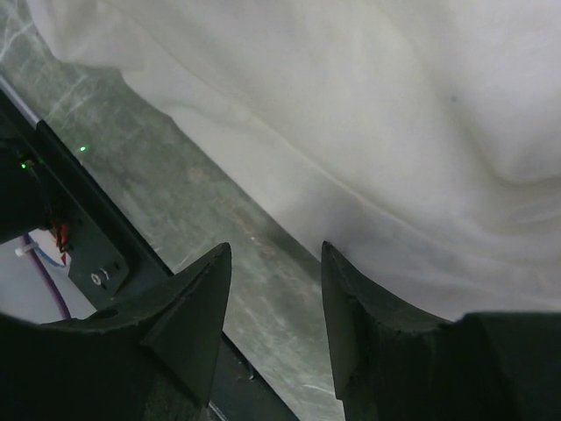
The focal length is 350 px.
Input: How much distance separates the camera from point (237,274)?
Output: 19.1 centimetres.
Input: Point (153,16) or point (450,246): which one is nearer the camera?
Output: Point (450,246).
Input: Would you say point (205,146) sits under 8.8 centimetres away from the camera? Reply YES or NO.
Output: NO.
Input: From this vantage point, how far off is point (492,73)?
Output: 9.3 centimetres.
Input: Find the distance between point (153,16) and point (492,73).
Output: 13.2 centimetres.
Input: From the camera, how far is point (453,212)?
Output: 11.2 centimetres.
